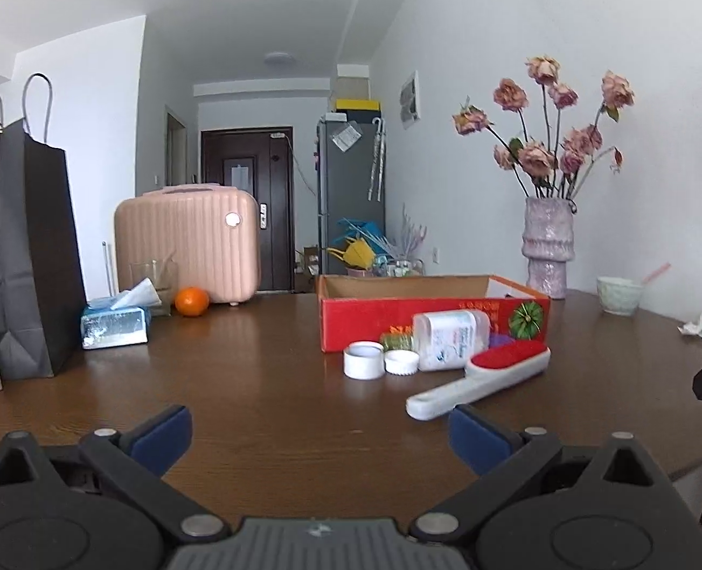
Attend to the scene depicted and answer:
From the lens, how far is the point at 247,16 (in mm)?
2665

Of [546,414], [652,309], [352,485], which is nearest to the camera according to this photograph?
[352,485]

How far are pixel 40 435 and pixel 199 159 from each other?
4.908 metres

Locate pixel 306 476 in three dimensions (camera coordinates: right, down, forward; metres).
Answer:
(-0.028, 0.128, 0.246)

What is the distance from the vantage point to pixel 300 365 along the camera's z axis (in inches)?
18.06

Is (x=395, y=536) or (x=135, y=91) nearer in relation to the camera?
(x=395, y=536)

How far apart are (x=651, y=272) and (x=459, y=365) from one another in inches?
26.04

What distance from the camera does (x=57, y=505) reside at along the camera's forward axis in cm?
4.9

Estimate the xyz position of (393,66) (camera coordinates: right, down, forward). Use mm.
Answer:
(354, -1698, 2788)

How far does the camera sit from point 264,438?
29.1cm

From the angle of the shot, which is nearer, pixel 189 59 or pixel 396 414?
pixel 396 414

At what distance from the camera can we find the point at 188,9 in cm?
240.2

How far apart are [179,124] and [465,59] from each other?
125.87 inches

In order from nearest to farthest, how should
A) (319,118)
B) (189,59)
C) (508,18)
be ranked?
(508,18) < (189,59) < (319,118)

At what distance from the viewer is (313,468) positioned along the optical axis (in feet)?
0.836

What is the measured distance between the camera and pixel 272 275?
5.022 m

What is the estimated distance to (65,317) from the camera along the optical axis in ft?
1.489

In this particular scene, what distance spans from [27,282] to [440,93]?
2107mm

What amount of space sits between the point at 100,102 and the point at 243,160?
2417 millimetres

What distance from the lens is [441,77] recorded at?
193.6 centimetres

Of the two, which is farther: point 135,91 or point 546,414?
point 135,91

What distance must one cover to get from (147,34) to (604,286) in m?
3.400

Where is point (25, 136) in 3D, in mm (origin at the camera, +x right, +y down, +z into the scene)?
(-377, -185, 333)
